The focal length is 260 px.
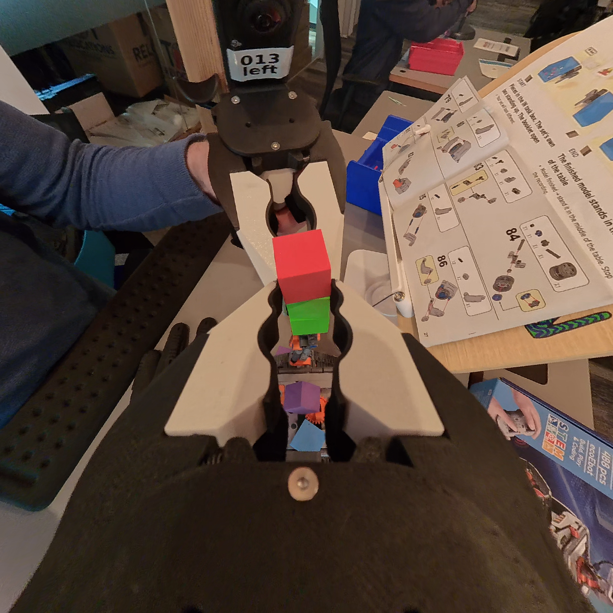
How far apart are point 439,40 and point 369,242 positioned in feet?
6.236

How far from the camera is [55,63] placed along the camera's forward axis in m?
2.275

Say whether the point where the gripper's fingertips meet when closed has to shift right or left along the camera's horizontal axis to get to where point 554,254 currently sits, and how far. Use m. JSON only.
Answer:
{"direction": "right", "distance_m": 0.190}

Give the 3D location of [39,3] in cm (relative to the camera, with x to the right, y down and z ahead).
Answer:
(-131.3, -149.0, 126.4)

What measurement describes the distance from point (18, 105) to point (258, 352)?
2.044 meters

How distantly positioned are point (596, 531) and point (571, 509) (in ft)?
0.084

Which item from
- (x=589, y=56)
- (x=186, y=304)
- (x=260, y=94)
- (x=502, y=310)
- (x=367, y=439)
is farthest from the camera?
(x=186, y=304)

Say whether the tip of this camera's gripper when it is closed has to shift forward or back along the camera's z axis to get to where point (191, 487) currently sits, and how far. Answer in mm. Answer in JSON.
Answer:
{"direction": "back", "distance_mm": 104}

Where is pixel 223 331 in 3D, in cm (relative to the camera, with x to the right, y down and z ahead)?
(-3.0, 0.9, 9.4)

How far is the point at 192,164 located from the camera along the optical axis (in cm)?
25.5

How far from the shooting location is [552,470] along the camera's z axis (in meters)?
0.296

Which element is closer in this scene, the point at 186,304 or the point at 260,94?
the point at 260,94

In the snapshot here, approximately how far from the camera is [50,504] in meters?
0.307

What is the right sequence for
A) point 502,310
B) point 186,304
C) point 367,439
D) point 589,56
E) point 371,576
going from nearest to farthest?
point 371,576 < point 367,439 < point 502,310 < point 589,56 < point 186,304

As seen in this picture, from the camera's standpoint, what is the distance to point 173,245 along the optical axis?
1.566ft

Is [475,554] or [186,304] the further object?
[186,304]

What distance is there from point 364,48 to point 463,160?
1961 millimetres

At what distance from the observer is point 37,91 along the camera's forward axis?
202.9 cm

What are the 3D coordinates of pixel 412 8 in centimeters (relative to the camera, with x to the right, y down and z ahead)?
(54.9, -154.1, 133.1)

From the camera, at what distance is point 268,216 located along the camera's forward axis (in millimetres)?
176

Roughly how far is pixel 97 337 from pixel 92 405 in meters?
0.098

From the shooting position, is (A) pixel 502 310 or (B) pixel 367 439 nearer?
(B) pixel 367 439

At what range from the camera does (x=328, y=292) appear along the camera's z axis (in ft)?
0.446

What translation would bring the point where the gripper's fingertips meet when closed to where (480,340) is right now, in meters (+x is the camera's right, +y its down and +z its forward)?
(0.146, 0.043, 0.064)

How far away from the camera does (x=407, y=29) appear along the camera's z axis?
55.81 inches

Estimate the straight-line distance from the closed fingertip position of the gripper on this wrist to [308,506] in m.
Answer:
0.118

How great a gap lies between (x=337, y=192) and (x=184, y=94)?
2.287ft
